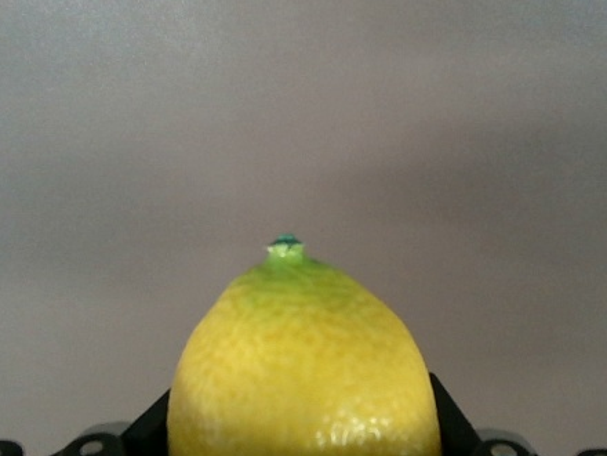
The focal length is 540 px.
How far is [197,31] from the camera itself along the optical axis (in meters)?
0.285

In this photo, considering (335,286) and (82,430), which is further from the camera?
(82,430)

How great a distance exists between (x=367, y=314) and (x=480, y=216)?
22.4cm

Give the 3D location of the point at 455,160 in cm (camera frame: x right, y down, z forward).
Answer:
(9.0, -3.9, 30.7)

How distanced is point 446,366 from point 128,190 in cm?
23.4

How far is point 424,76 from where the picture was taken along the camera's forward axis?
11.39 inches

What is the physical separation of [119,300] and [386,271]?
170 mm

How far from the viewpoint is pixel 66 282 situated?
0.346 meters

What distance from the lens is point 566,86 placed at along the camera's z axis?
0.945 ft

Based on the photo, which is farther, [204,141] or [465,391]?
[465,391]

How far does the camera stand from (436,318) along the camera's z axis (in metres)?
0.348

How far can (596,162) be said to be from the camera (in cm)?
30.4

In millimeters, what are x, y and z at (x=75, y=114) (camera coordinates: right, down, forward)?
(-127, -64, 305)

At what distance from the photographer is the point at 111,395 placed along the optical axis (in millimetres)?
378

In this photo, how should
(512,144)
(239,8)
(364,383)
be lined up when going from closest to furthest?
(364,383) → (239,8) → (512,144)

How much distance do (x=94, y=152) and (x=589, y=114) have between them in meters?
0.286

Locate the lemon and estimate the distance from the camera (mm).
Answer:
(301, 364), 106 mm

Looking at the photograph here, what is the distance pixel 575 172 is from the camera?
0.307 meters
